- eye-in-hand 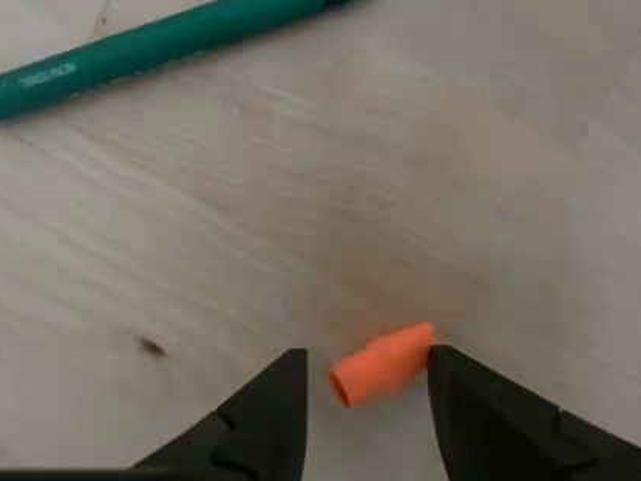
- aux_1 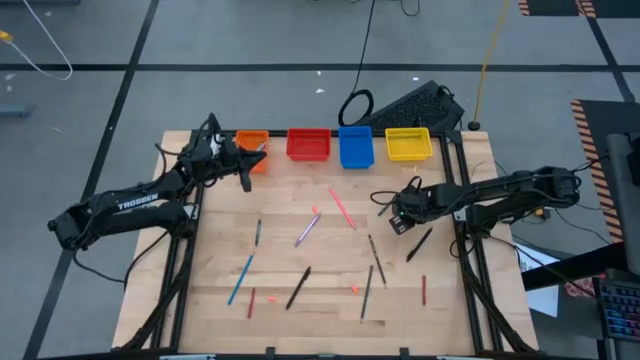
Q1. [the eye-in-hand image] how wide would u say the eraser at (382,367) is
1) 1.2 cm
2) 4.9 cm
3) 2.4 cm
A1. 1

